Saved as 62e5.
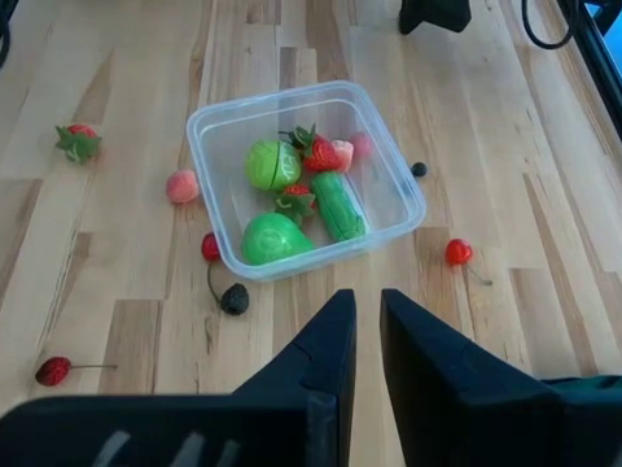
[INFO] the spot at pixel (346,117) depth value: 433 mm
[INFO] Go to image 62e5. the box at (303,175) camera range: 420 mm
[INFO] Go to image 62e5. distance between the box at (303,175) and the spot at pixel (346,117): 77 mm
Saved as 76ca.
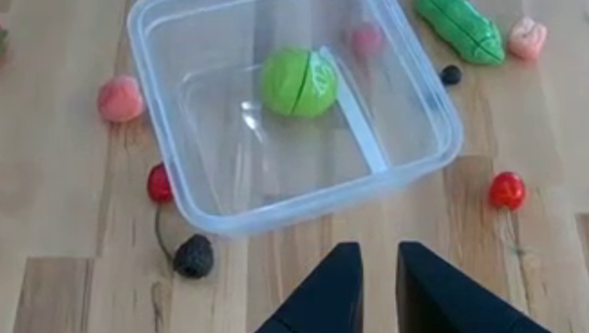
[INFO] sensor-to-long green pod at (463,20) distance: 442 mm
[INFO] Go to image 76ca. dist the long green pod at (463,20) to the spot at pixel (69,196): 308 mm
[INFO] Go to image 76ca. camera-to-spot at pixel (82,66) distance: 423 mm
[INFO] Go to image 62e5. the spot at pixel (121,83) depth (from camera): 466 mm
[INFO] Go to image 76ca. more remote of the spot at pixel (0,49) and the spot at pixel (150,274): the spot at pixel (0,49)
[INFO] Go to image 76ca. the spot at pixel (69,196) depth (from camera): 380 mm
